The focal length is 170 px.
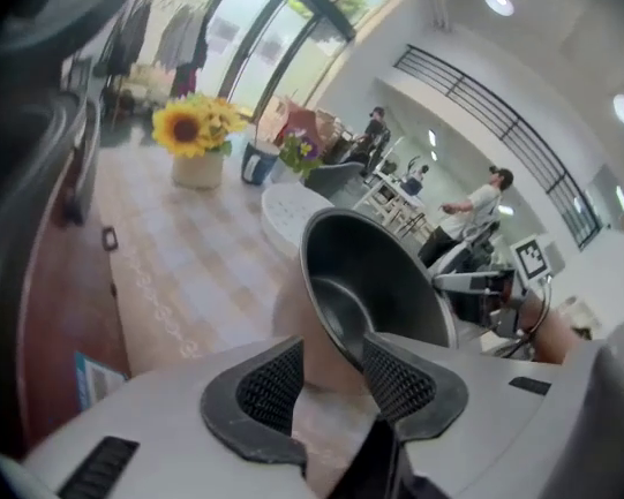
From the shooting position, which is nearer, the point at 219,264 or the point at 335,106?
the point at 219,264

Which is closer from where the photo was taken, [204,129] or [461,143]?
[204,129]

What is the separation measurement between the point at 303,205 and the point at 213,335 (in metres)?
0.360

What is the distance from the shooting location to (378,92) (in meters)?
3.454

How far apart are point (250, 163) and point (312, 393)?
1.388 ft

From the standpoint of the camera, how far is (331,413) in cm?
18.5

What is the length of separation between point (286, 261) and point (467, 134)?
14.591ft

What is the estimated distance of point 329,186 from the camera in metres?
1.043

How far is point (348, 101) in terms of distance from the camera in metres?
3.394

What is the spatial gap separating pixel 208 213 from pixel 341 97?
14.874 ft

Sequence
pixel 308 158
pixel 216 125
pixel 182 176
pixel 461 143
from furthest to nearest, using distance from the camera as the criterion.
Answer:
pixel 461 143, pixel 308 158, pixel 182 176, pixel 216 125

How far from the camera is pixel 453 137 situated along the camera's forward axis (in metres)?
2.812

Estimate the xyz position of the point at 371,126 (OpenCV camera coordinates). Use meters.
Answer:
(1.065, -2.317, 2.749)

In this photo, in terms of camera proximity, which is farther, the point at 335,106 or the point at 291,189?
the point at 335,106

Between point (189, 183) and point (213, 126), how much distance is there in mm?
128

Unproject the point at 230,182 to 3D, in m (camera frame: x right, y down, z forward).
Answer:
(-0.189, -0.152, 0.374)

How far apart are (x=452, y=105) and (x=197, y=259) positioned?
479.8 cm

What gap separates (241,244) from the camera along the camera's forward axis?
11.56 inches

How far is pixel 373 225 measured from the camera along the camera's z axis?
0.820 feet

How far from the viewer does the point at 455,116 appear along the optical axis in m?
2.397

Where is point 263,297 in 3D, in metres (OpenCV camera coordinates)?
(-0.073, 0.072, 0.255)

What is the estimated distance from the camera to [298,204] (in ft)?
1.479

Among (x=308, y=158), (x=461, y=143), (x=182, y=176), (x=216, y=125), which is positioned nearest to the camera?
(x=216, y=125)
